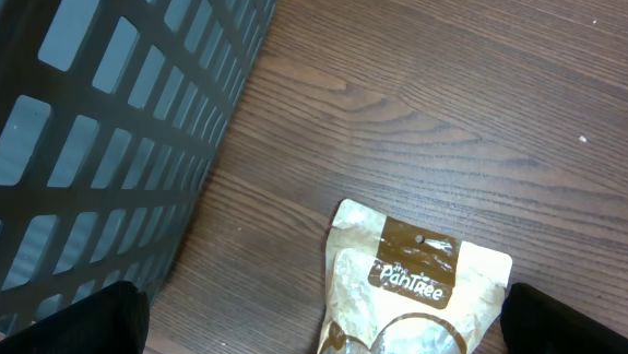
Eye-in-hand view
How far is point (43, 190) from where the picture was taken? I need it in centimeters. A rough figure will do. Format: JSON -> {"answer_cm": 12}
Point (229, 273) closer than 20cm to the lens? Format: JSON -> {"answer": false}
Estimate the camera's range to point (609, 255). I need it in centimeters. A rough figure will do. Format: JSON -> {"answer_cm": 31}
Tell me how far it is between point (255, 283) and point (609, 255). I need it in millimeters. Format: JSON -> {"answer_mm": 320}
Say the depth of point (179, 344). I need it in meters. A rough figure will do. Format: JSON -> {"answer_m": 0.32}
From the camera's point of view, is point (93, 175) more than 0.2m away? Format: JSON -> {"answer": false}
